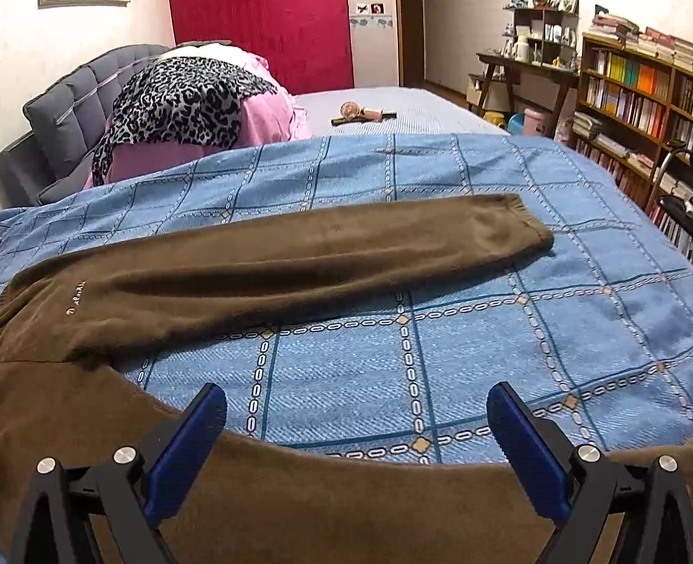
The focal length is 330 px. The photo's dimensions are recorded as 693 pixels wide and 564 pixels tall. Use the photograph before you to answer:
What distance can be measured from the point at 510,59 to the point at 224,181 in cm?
283.0

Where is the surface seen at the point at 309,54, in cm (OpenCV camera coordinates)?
(-36.9, -221.4, 258.1)

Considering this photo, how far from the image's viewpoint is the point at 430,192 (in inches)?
18.74

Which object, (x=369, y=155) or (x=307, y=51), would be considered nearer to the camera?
(x=369, y=155)

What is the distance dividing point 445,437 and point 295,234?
0.293m

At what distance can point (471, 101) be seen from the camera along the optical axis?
2.895 m

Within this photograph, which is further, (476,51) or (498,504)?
(476,51)

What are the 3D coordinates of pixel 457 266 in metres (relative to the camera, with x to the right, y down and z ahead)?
(0.117, -0.017, 0.330)

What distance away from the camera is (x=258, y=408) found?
24.0cm

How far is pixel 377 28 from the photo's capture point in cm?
270.7

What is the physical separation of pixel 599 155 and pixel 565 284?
7.104 feet

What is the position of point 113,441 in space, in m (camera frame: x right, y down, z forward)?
(-0.203, 0.135, 0.200)

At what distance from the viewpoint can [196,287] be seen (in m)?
0.336

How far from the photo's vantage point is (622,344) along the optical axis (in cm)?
23.0

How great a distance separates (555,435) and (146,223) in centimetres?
60.6

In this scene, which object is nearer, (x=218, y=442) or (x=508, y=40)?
(x=218, y=442)

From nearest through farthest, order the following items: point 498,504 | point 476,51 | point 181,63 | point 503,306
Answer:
point 498,504, point 503,306, point 181,63, point 476,51

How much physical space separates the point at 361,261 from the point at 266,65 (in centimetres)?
220.0

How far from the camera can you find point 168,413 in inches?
8.76

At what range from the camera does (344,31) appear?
8.166 feet

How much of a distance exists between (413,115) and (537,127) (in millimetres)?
1433

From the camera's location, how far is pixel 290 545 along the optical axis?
143 mm

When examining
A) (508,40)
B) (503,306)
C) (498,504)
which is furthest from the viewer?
(508,40)
